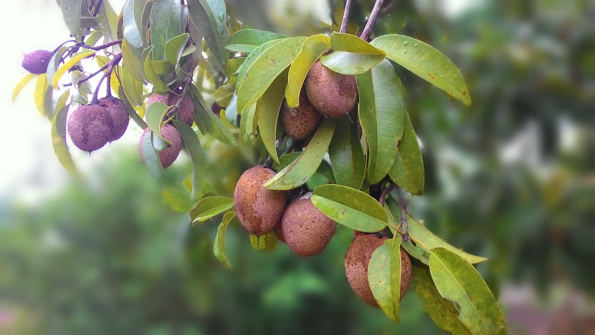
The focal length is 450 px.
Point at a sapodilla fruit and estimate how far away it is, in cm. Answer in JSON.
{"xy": [361, 266], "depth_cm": 36.7}
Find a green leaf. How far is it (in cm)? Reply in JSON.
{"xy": [380, 118], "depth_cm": 35.1}
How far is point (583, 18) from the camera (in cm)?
28.4
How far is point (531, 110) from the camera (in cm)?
31.3
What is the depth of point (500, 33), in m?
0.32
